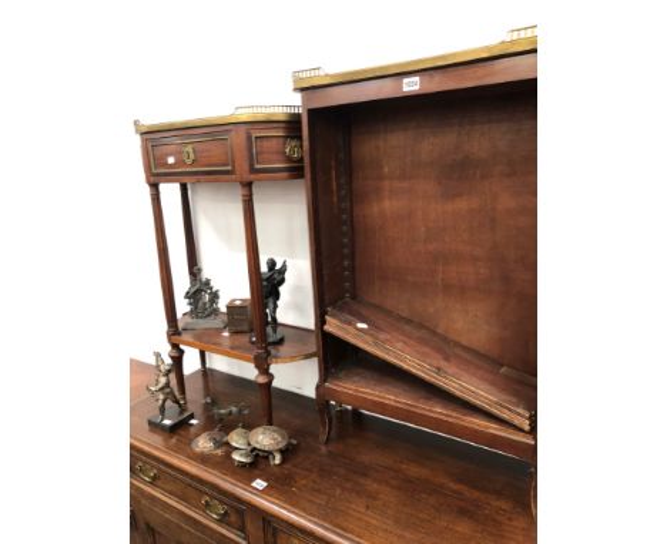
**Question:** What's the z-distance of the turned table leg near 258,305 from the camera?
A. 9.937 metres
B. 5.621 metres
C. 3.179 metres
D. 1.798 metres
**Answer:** D

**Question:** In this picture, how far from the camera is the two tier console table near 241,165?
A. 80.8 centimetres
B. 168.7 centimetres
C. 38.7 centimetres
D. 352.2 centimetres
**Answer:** B

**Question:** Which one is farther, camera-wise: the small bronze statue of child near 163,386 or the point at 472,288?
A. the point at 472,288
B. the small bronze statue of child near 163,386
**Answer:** B

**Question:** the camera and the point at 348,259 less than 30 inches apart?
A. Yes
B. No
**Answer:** B

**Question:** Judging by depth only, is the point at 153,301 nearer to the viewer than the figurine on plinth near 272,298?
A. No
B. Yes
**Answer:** A

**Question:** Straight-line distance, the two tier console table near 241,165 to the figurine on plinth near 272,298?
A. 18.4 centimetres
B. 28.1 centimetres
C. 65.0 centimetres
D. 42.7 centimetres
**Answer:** D

